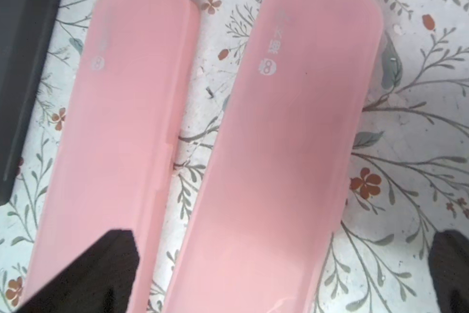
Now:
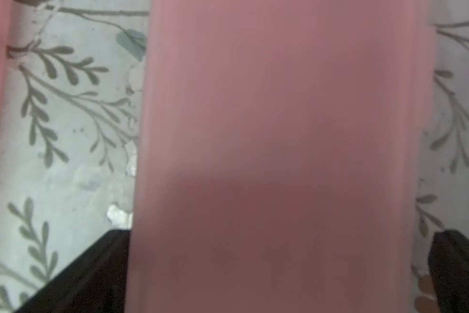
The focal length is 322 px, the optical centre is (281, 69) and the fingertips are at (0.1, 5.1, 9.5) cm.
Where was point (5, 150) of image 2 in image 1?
[168, 220]
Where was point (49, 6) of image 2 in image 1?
[195, 142]
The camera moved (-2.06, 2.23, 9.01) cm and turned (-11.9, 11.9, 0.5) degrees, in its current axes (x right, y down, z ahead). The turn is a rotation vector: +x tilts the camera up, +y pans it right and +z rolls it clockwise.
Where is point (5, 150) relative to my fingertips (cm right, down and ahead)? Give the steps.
Same point in image 1: (168, 220)
Lens distortion: small
Corrected for the turn = (168, 220) rotated by (11.9, -11.9, -0.5) degrees = (99, 156)
Shift in x = 99 − 5 = 94 px
Pixels from centre = 99 − 281 = -182 px
Depth = (focal length × move right − pixels from centre × move ahead) / shift = (322 × (-2.06) − (-182) × 9.01) / 94 = (-663.32 − (-1639.82)) / 94 = 976.5 / 94 = 10.4 cm
Right of the camera ≈ -8.9 cm
Down from the camera ≈ 2.4 cm
Offset = (right, down, depth) − fingertips = (-8.9, 2.4, 10.4) − (0.1, 5.1, 9.5) = (-9.0, -2.7, 0.9) cm
Between the fingers? no
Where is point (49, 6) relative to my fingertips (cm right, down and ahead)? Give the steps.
Same point in image 1: (195, 142)
Lens distortion: small
Corrected for the turn = (195, 142) rotated by (11.9, -11.9, -0.5) degrees = (122, 78)
Shift in x = 122 − 49 = 73 px
Pixels from centre = 122 − 281 = -159 px
Depth = (focal length × move right − pixels from centre × move ahead) / shift = (322 × (-2.06) − (-159) × 9.01) / 73 = (-663.32 − (-1432.59)) / 73 = 769.27 / 73 = 10.5 cm
Right of the camera ≈ -7.6 cm
Down from the camera ≈ -1.9 cm
Offset = (right, down, depth) − fingertips = (-7.6, -1.9, 10.5) − (0.1, 5.1, 9.5) = (-7.7, -7.0, 1.0) cm
Between the fingers? no
